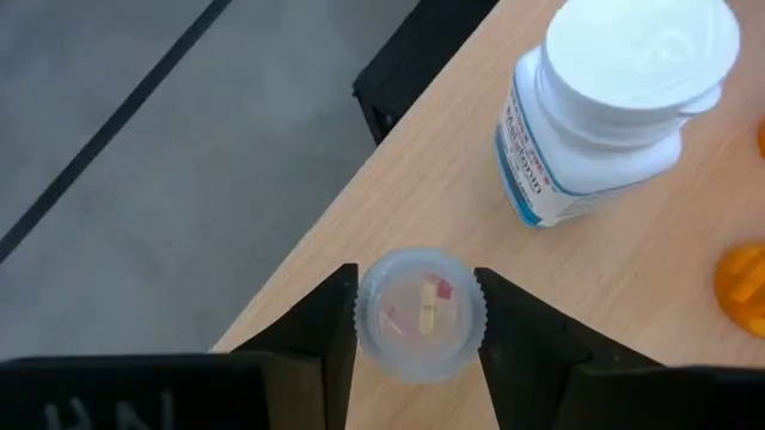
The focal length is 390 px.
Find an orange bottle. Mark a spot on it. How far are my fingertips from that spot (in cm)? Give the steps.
Where the fingertips would meet: at (421, 287), depth: about 11.0 cm
Orange bottle: at (739, 275), depth: about 14.4 cm
Ahead = object depth - fingertip depth = 14.4 - 11.0 = 3.4 cm
Right of the fingertips: about 12.2 cm
Down from the fingertips: about 0.2 cm
Straight-line distance = sqrt(ahead^2 + right^2 + down^2) = sqrt(3.4^2 + 12.2^2 + 0.2^2) = 12.7 cm
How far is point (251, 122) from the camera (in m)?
1.067
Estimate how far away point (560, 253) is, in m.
0.159
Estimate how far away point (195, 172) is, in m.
1.048
